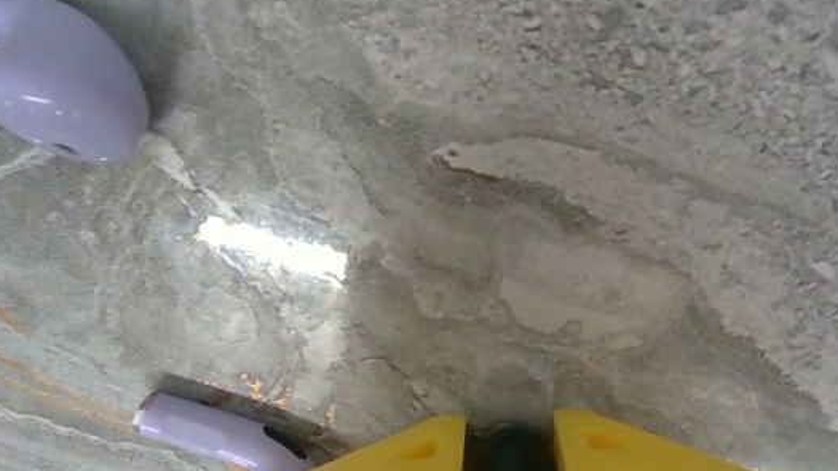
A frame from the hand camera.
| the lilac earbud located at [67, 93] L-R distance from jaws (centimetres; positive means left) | +5 |
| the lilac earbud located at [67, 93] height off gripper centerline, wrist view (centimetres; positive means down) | -6 |
